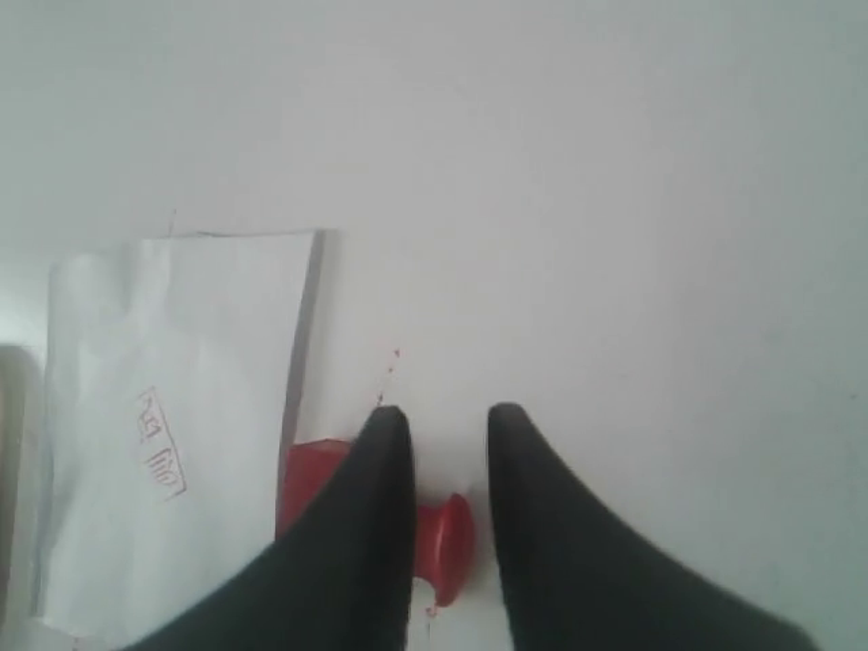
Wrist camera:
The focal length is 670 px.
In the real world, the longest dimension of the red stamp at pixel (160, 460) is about 39 millimetres.
